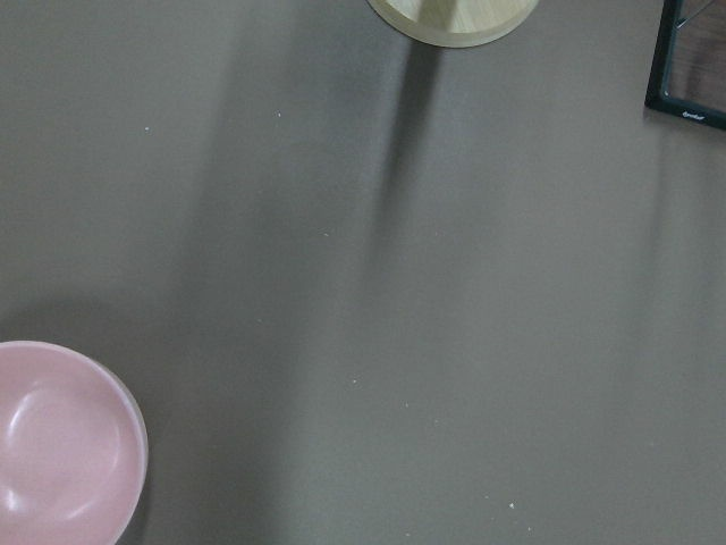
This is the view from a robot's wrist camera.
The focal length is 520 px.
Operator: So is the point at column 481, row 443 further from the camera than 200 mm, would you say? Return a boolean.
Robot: true
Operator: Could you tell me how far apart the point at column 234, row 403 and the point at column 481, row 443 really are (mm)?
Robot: 169 mm
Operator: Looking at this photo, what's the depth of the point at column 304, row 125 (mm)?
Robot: 372 mm
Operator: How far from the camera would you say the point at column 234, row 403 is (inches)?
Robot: 13.6 in
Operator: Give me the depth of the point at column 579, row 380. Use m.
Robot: 0.370 m
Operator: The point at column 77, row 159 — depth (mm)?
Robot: 354 mm
